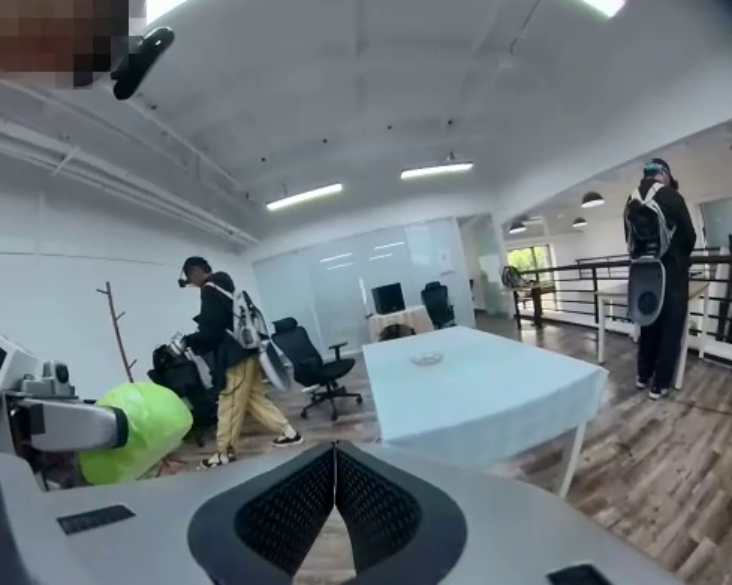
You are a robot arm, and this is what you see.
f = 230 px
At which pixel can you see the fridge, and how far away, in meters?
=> I can't spot any fridge.
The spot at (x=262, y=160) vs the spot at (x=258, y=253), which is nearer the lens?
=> the spot at (x=262, y=160)
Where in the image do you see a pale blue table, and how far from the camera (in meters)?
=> (x=496, y=386), 0.68 metres
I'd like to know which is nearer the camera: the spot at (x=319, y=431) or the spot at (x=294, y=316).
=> the spot at (x=319, y=431)
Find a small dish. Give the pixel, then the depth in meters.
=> (x=428, y=361), 1.05 metres
